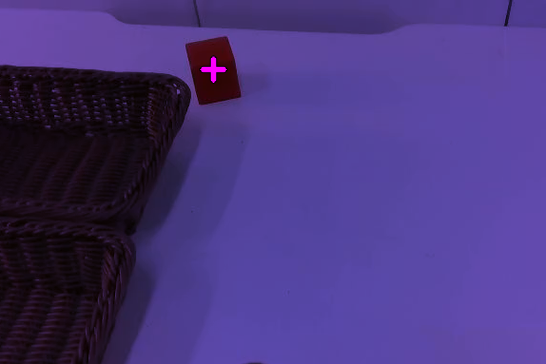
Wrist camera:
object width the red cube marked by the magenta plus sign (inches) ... 1.9
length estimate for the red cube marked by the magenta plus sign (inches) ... 2.7
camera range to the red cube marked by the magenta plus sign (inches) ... 24.6
